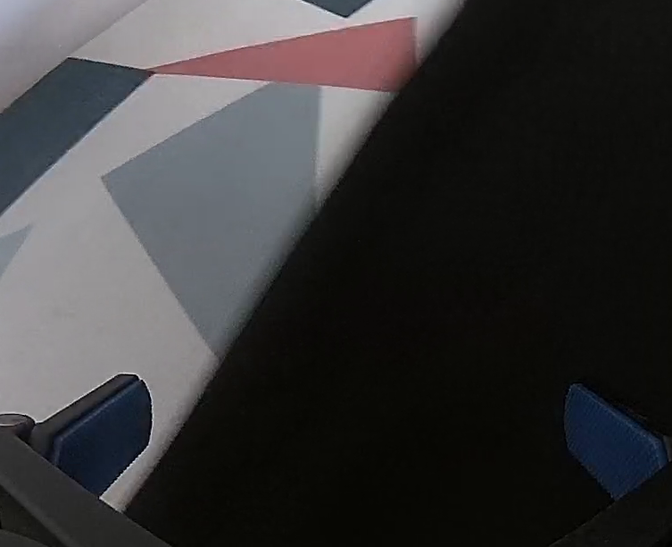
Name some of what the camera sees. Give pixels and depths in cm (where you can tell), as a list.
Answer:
- black garment (665, 170)
- patterned desk (174, 189): 26.5 cm

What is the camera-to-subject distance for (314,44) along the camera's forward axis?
11.64 inches

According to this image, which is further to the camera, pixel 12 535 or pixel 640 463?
pixel 640 463

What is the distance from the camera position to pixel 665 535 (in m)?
0.068

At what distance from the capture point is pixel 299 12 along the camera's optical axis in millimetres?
313

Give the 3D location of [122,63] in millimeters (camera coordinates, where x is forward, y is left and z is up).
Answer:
(321, 112, 107)

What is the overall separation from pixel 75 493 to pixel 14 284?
20.7 cm

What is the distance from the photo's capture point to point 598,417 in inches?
4.50

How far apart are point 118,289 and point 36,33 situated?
0.178m

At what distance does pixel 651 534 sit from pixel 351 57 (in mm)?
254

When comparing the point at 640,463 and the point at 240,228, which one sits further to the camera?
the point at 240,228

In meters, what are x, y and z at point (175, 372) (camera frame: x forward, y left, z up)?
(0.221, 0.054, -0.034)

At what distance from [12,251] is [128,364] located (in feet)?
0.293

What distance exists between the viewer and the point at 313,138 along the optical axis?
0.866 feet

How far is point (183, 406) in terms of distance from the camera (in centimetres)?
21.3

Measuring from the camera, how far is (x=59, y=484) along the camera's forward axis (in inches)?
3.12

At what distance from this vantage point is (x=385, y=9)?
30.0cm
